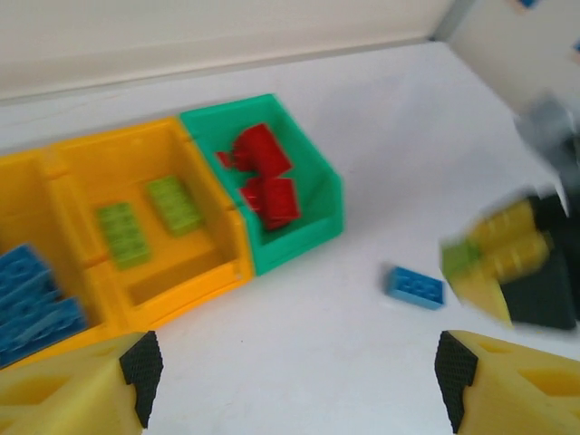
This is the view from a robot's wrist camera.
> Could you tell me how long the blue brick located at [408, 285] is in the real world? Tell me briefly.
About 6.7 cm.
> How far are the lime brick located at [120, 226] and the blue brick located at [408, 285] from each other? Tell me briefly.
Roughly 31.5 cm in a straight line.
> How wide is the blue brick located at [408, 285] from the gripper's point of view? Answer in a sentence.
That'd be about 3.4 cm.
